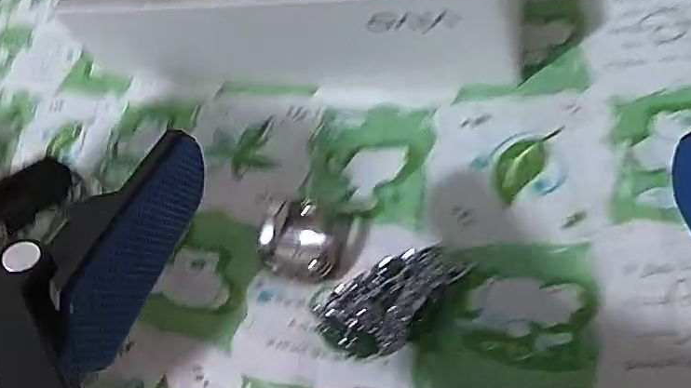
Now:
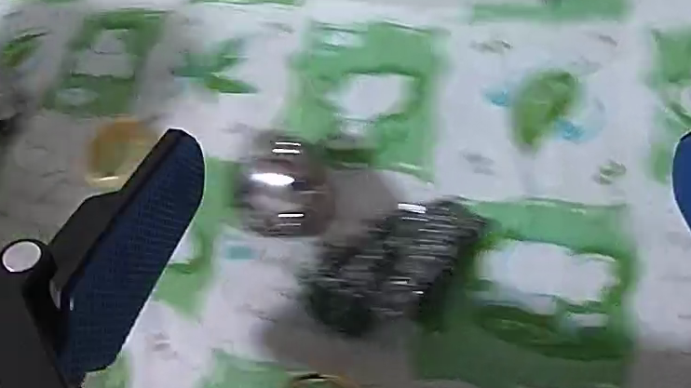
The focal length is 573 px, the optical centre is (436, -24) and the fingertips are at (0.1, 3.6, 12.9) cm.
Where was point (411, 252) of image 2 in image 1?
[408, 289]
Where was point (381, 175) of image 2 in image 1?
[382, 230]
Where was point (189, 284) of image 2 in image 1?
[221, 323]
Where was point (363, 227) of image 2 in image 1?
[368, 271]
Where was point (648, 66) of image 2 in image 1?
[607, 128]
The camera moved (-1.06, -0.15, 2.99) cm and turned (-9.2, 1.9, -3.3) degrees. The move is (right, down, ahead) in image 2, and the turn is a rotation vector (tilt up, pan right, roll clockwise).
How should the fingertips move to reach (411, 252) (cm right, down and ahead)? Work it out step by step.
In image 1: (408, 289)
Lens distortion: too large to triangulate
Depth ≈ 11.0 cm
Right of the camera ≈ -0.5 cm
Down from the camera ≈ 5.8 cm
Offset = (right, down, depth) − fingertips = (-0.5, 5.8, 11.0) − (0.1, 3.6, 12.9) = (-0.6, 2.2, -1.9) cm
Between the fingers? maybe
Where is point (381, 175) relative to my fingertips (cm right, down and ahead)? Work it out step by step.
In image 1: (382, 230)
Lens distortion: too large to triangulate
Depth ≈ 13.0 cm
Right of the camera ≈ -1.3 cm
Down from the camera ≈ 4.8 cm
Offset = (right, down, depth) − fingertips = (-1.3, 4.8, 13.0) − (0.1, 3.6, 12.9) = (-1.4, 1.2, 0.1) cm
Between the fingers? maybe
